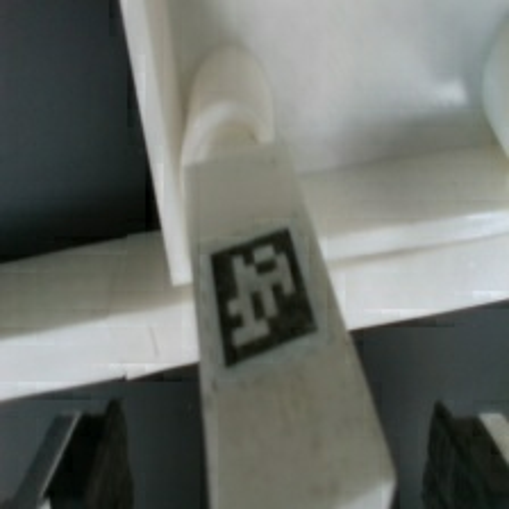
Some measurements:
Operator: What's the minimum gripper opening that fits around the black-and-white square marker tag at column 262, row 298? Reply in plain English.
Robot: Just about 1.9 cm.
Operator: For this image, determine the depth of the black-and-white square marker tag at column 262, row 298. Reply in plain English.
Robot: About 8.1 cm.
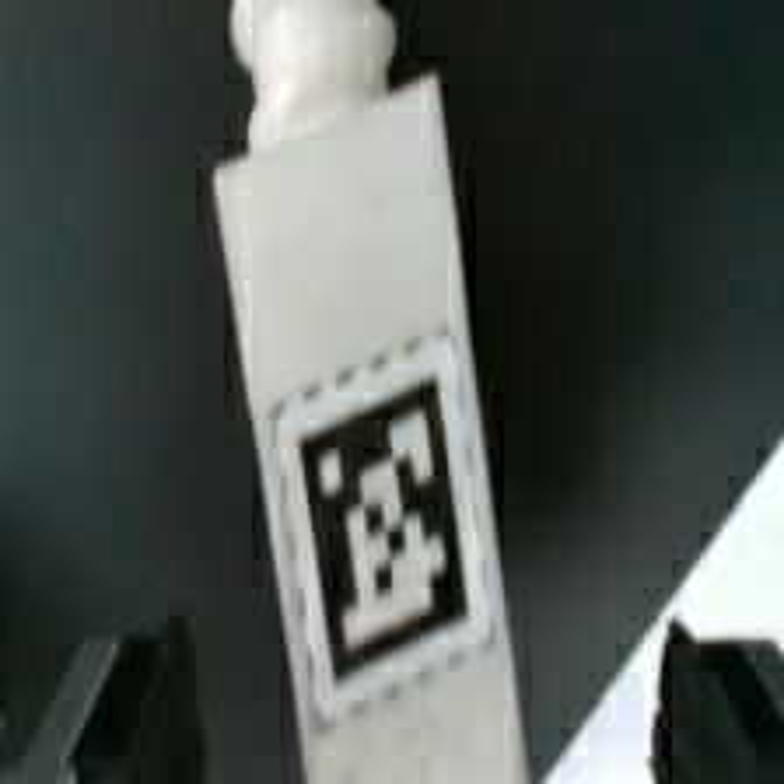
Operator: For this image, determine the depth of the black-and-white square marker tag at column 379, row 484. Reply in plain English.
Robot: About 7.6 cm.
